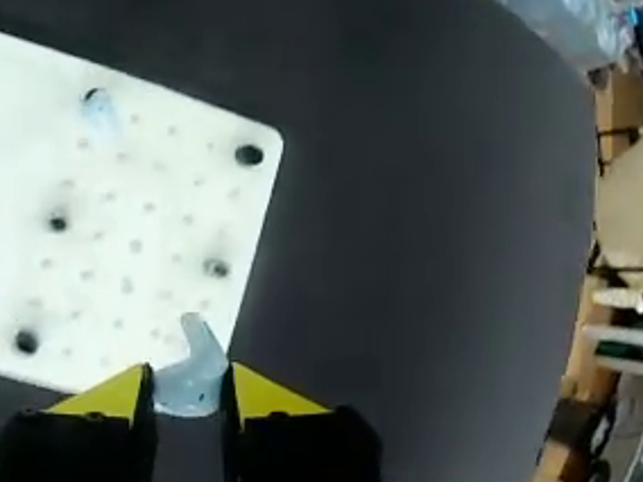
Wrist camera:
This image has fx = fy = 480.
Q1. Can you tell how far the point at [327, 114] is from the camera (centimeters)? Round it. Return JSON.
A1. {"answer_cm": 27}

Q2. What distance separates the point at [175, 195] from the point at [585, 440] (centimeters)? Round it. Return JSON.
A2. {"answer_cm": 186}

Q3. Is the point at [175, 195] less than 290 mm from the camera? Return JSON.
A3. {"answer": true}

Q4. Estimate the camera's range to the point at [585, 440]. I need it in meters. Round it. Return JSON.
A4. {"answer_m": 1.51}

